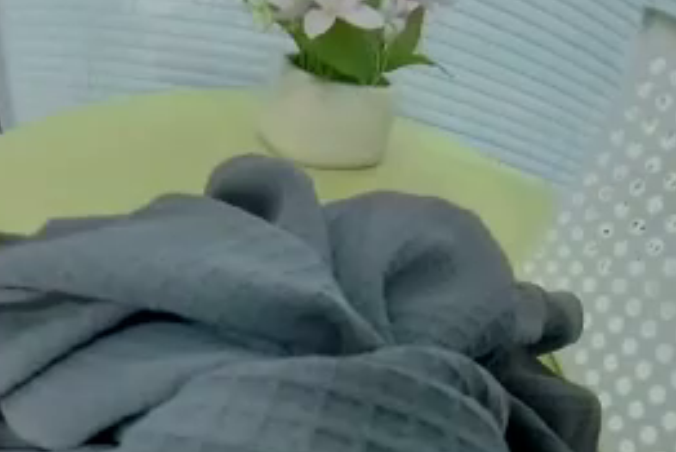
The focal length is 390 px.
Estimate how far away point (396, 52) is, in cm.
30.6
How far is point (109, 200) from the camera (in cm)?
26.2
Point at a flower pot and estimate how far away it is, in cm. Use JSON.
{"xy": [328, 109], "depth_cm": 30.8}
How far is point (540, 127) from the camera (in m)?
0.512
